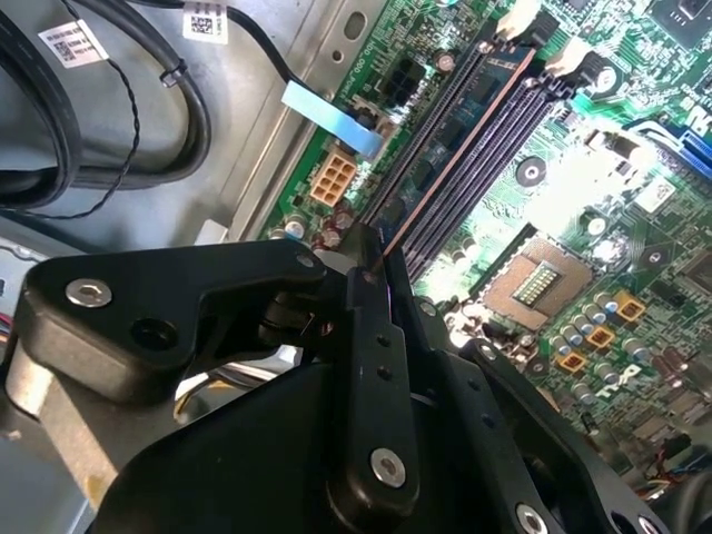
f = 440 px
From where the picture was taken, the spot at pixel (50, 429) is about 2.6 in away.
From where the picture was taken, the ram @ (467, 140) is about 6.3 in away.
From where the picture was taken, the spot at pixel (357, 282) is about 4.7 in away.
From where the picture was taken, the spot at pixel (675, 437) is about 9.0 in away.
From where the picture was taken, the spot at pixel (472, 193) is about 6.7 in away.
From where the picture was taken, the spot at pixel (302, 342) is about 4.4 in away.
